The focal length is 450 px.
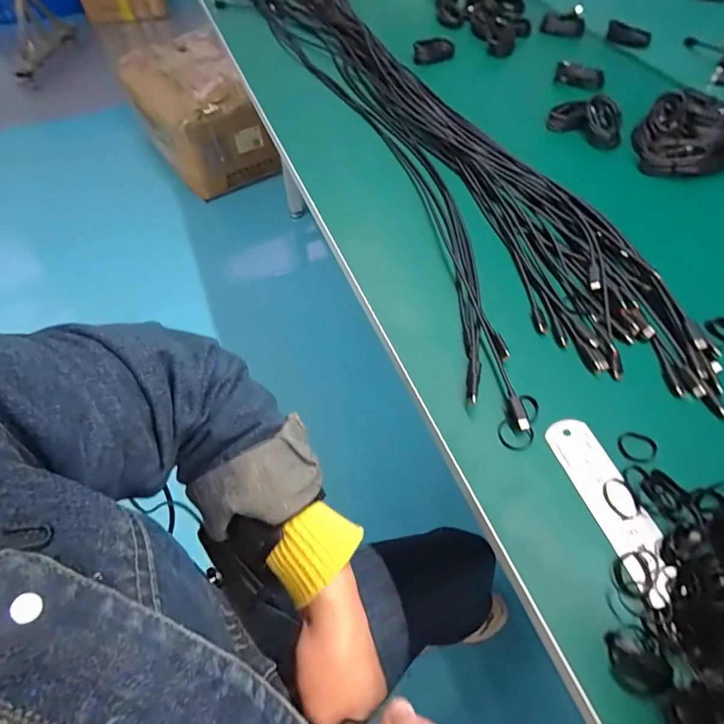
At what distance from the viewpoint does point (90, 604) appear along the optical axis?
0.486 feet

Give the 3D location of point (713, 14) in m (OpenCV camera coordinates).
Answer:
(0.659, -0.652, 0.842)

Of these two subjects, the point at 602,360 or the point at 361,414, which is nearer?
the point at 602,360

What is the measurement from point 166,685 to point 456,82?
86.3 cm

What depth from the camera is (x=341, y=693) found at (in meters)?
0.285

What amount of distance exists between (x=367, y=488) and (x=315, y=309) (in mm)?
689

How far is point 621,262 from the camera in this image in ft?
1.499

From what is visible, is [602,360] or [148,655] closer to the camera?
[148,655]

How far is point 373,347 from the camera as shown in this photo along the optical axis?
161.0 cm

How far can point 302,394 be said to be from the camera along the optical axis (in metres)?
1.650

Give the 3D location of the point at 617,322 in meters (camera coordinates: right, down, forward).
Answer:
(0.238, -0.037, 0.419)

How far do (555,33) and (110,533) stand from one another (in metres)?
1.061

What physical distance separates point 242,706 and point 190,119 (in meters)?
2.034

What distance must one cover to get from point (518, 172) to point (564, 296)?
21.1 cm

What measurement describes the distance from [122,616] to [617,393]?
15.12 inches

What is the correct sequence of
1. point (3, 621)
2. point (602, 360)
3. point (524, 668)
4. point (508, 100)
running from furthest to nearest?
1. point (524, 668)
2. point (508, 100)
3. point (602, 360)
4. point (3, 621)

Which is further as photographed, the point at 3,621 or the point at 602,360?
the point at 602,360

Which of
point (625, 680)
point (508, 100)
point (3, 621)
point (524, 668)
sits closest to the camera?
point (3, 621)

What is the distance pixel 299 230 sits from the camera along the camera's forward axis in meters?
1.966

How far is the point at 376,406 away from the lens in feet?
5.390

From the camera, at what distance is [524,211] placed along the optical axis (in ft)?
1.700

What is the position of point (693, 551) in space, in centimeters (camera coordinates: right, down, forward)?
(21.7, 12.4, 29.4)

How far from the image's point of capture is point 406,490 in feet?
5.170
